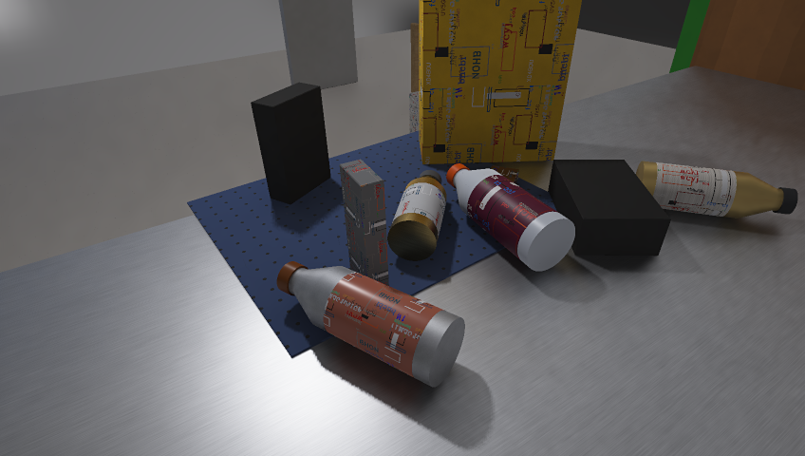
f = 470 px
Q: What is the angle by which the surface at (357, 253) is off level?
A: roughly 90°
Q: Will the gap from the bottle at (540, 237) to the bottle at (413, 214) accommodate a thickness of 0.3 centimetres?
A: yep
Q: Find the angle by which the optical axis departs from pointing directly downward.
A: roughly 56°
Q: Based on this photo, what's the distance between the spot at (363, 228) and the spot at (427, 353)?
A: roughly 12.8 centimetres
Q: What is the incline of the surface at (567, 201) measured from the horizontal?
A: roughly 90°
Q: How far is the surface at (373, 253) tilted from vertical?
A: roughly 0°
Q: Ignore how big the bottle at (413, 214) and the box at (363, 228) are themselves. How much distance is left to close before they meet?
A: roughly 2.4 centimetres
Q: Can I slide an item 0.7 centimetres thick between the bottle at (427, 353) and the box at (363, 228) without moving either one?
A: yep
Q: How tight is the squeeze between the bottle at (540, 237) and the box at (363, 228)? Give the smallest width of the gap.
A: roughly 12.9 centimetres
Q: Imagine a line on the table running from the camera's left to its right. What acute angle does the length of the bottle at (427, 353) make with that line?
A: roughly 34°
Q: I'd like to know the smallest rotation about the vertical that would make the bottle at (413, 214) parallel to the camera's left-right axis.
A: roughly 79°
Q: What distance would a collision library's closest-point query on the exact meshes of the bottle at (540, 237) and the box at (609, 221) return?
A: roughly 1.4 centimetres
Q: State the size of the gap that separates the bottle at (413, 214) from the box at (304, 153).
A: roughly 13.6 centimetres
